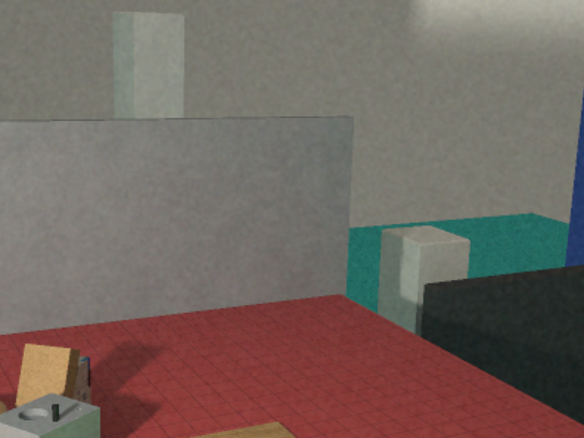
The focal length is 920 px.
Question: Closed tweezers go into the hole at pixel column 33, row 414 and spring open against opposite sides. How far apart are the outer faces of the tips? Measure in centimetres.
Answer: 3

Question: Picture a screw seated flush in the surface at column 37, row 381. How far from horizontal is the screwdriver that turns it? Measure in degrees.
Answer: 23

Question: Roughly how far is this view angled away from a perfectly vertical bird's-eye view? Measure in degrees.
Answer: 78

